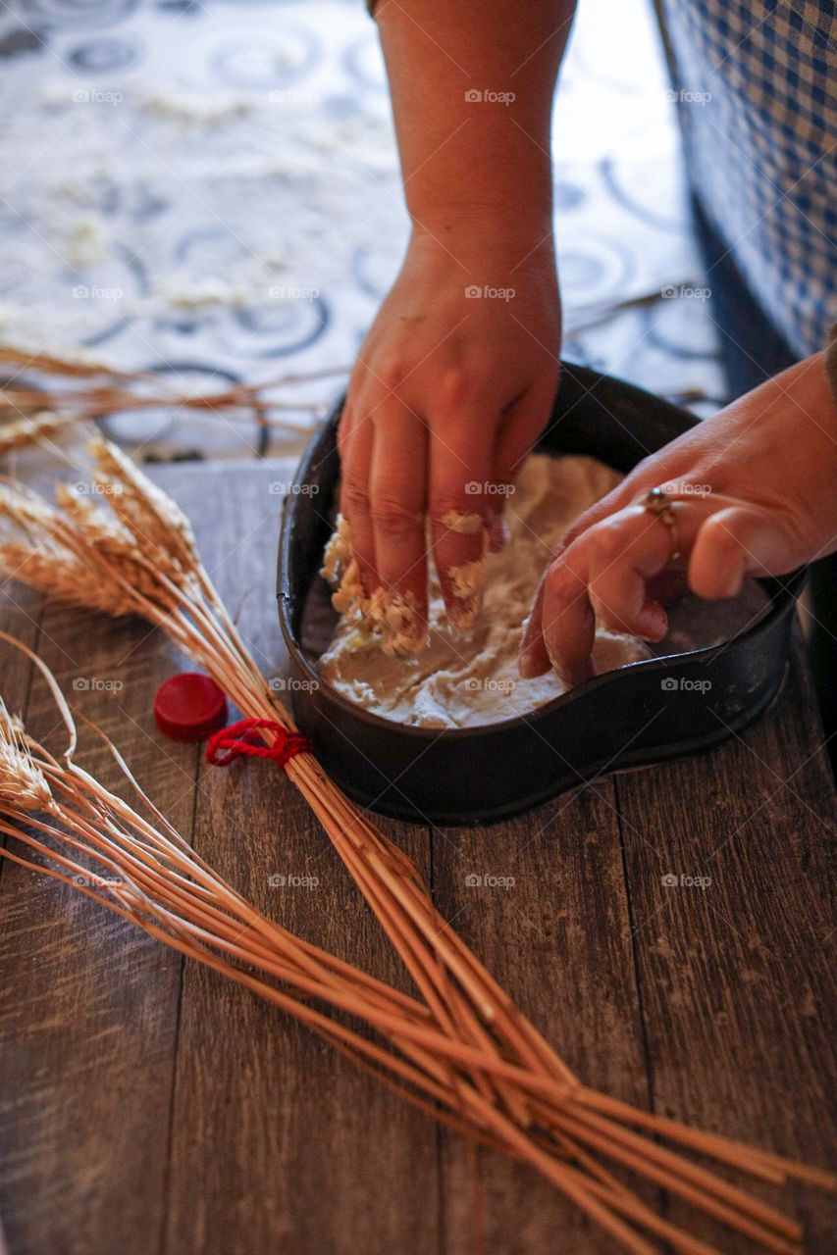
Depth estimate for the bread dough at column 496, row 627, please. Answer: 752 millimeters
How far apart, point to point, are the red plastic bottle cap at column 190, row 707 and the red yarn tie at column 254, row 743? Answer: 35 millimeters
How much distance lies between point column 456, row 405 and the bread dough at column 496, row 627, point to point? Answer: 114 millimeters
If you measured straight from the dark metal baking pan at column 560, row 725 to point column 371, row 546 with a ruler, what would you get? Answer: 115 millimeters
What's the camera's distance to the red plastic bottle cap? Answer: 750 millimeters
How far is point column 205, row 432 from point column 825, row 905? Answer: 450 millimeters
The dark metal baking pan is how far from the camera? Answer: 673 millimeters
